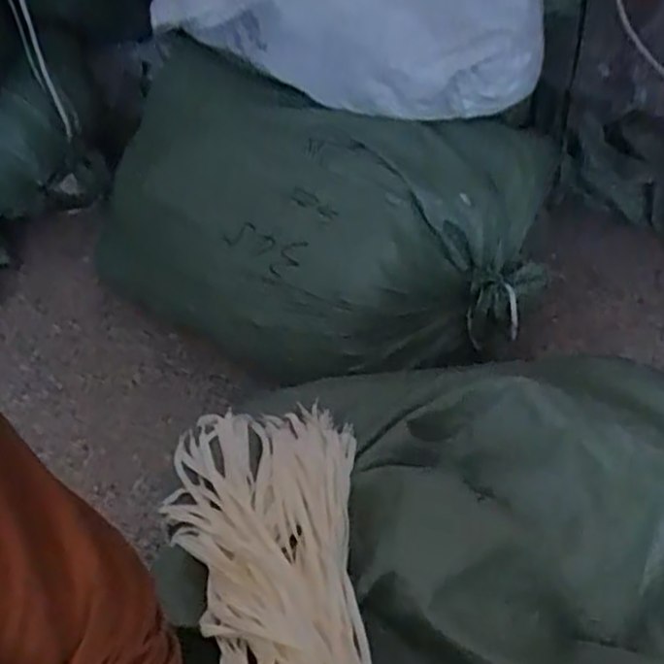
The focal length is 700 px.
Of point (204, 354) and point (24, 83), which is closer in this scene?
point (204, 354)

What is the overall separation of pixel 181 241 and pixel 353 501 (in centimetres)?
63.9

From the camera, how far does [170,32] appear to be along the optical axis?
3.901 feet

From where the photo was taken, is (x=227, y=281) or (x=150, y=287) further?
(x=150, y=287)

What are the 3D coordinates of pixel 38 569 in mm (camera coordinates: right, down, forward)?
(-115, 93, 273)

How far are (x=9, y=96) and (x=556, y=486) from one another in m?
1.342

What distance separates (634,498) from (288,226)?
0.573 m

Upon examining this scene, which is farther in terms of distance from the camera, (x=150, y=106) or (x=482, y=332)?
(x=150, y=106)

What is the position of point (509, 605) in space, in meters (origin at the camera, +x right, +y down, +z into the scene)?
(0.166, 0.257, 0.657)

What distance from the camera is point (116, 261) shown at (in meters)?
1.400

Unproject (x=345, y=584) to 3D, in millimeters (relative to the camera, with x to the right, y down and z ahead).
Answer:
(12, 231, 638)

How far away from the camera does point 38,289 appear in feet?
4.781

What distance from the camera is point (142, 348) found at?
1.293 m

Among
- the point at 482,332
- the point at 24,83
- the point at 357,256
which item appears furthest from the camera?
the point at 24,83

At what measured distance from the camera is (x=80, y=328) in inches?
53.36

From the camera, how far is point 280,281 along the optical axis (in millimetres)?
1008

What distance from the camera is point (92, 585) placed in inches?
12.10

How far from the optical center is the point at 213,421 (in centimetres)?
68.6

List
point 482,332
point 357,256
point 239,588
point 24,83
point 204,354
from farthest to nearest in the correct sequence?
point 24,83
point 204,354
point 482,332
point 357,256
point 239,588

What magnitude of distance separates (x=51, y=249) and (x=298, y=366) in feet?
2.445

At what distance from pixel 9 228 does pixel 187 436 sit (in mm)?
1014

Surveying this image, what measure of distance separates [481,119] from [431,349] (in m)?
0.367

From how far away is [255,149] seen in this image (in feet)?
3.699
